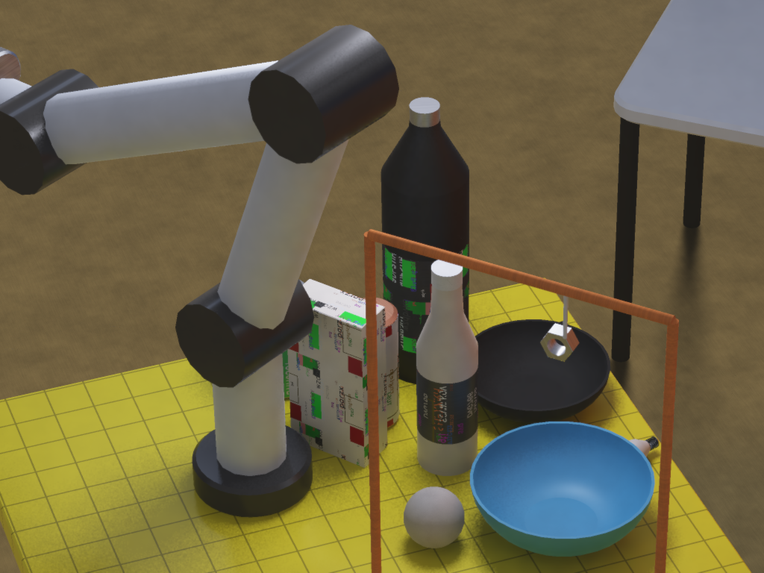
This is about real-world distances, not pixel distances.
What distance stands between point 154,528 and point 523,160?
2169 mm

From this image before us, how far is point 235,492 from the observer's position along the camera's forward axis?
2850mm

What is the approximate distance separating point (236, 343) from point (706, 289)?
6.541 feet

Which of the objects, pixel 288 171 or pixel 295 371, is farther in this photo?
pixel 295 371

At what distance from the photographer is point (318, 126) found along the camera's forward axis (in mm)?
2516

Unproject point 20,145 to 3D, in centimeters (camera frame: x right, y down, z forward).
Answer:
(-34.1, -13.3, 279.2)

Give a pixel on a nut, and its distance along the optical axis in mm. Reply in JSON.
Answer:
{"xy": [556, 348], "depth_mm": 2442}

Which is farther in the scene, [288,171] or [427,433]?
[427,433]

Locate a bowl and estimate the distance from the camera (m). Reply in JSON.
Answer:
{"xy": [535, 376], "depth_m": 3.039}

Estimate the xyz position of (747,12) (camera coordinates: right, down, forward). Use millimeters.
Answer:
(545, -409, 4413)

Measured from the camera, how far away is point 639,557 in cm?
281.3

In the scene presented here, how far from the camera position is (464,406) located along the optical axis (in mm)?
2871

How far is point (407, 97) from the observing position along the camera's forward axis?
200.72 inches

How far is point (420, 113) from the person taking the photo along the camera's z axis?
2.879 m

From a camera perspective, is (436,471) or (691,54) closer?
(436,471)

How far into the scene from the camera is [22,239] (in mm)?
4767

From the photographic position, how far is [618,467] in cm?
287.6

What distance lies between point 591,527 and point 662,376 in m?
1.621

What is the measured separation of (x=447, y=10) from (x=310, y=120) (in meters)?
2.846
